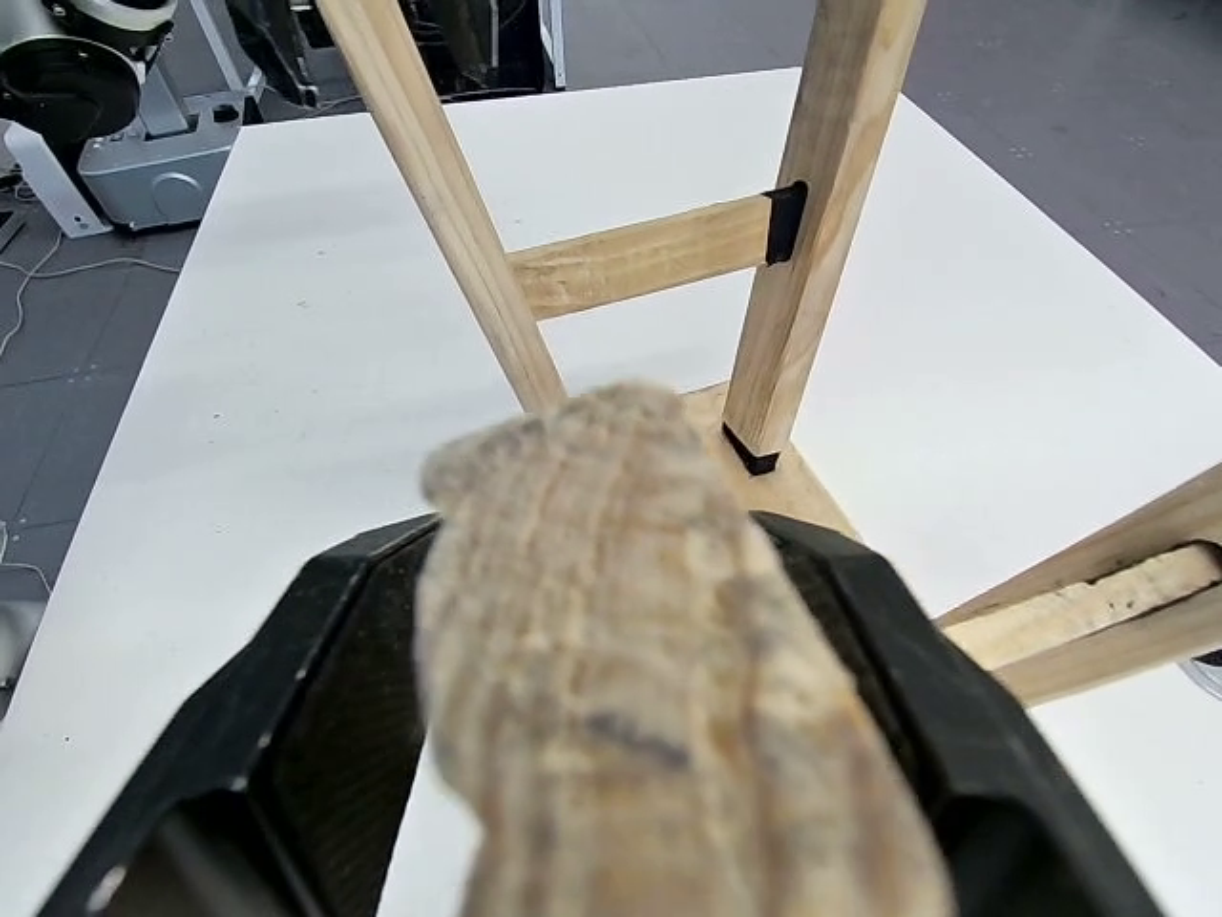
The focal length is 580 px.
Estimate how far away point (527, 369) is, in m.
0.200
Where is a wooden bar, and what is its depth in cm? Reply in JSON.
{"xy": [489, 297], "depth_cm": 18.2}
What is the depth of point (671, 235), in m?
0.198
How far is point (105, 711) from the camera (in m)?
0.264
